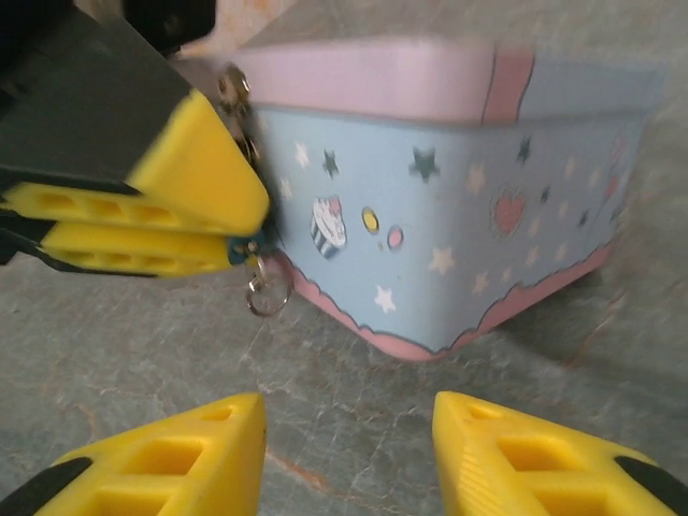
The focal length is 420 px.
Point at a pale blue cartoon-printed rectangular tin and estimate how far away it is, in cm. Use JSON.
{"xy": [433, 217], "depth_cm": 9.2}
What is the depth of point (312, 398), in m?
0.201
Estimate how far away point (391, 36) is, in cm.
43.3
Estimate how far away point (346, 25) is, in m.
0.508
